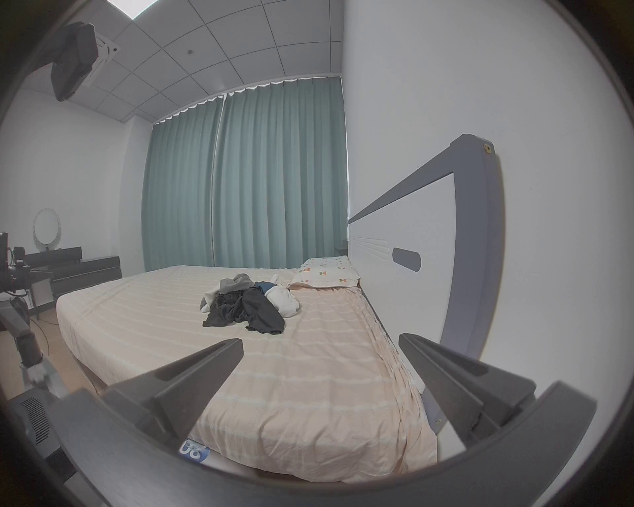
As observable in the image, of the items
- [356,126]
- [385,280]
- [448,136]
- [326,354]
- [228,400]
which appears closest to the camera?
[448,136]

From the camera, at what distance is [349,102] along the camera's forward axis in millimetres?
1284

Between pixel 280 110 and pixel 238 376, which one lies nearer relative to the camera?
pixel 238 376

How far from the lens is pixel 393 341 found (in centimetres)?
41.3

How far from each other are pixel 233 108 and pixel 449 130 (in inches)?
111.12

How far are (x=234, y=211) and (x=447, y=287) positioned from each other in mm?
2229

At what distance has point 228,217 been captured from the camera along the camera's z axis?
200.0cm

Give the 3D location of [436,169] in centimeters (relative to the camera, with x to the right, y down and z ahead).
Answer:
(20.0, -14.0, 23.1)

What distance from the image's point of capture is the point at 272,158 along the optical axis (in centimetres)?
187.0

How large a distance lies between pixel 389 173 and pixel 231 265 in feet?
6.903

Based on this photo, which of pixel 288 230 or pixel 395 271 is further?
pixel 288 230

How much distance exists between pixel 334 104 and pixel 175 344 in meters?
2.634

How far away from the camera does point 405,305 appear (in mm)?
359

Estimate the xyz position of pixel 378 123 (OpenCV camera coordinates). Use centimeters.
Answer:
(24.4, -50.9, 54.8)

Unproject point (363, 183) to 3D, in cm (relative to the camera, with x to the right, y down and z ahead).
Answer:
(27.8, -41.5, 94.9)

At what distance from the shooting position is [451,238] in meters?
0.207

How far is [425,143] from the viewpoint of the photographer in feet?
0.844

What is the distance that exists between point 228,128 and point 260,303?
8.029 ft

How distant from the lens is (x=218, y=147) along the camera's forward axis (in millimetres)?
1885

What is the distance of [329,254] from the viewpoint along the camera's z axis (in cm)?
199.8

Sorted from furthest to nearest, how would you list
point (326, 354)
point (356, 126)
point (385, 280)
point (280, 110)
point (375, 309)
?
point (280, 110)
point (356, 126)
point (375, 309)
point (385, 280)
point (326, 354)

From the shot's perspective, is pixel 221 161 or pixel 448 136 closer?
pixel 448 136

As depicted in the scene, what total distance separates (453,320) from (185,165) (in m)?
3.082
